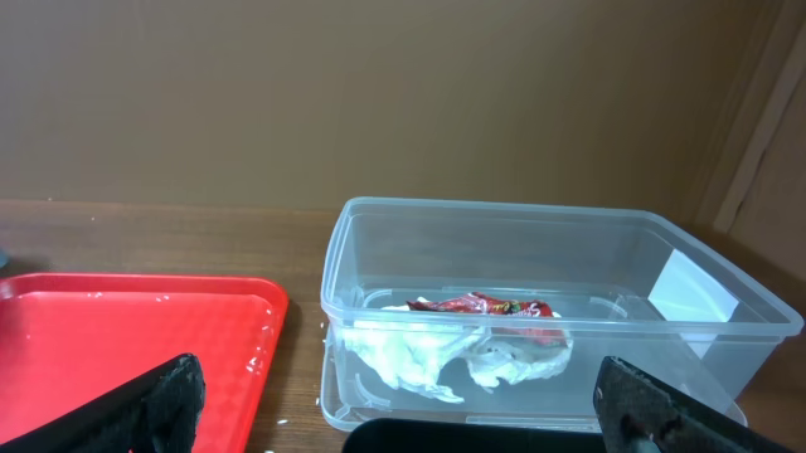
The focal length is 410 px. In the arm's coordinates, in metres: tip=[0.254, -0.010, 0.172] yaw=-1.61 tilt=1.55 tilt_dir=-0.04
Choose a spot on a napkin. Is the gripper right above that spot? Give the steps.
Napkin: at (416, 346)
Spot straight below the gripper: below the image
Error right in the image: about 0.019 m
Error up in the image: about 0.146 m
Image right, in the arm's axes = (cos(yaw), sin(yaw)) = (cos(-1.61), sin(-1.61)) = (-0.039, -0.999)
Image up, in the arm's axes = (-sin(yaw), cos(yaw)) = (0.999, -0.039)
Move = error right * image right + error up * image up = 0.019 * (-0.039, -0.999) + 0.146 * (0.999, -0.039) = (0.145, -0.025) m
Target = tip + move = (0.254, -0.010) + (0.145, -0.025) = (0.399, -0.035) m
Length of the move = sqrt(0.145^2 + (-0.025)^2) = 0.147 m
Lined up (within 0.02 m)? 0.147 >= 0.02, so no
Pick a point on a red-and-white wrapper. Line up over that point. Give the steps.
Red-and-white wrapper: at (485, 303)
Spot straight below the gripper: below the image
Error right in the image: about 0.083 m
Error up in the image: about 0.222 m
Image right, in the arm's axes = (cos(yaw), sin(yaw)) = (cos(-1.61), sin(-1.61)) = (-0.039, -0.999)
Image up, in the arm's axes = (-sin(yaw), cos(yaw)) = (0.999, -0.039)
Move = error right * image right + error up * image up = 0.083 * (-0.039, -0.999) + 0.222 * (0.999, -0.039) = (0.219, -0.092) m
Target = tip + move = (0.254, -0.010) + (0.219, -0.092) = (0.473, -0.102) m
Length of the move = sqrt(0.219^2 + (-0.092)^2) = 0.238 m
Lined up already (within 0.02 m)? 0.238 >= 0.02, so no
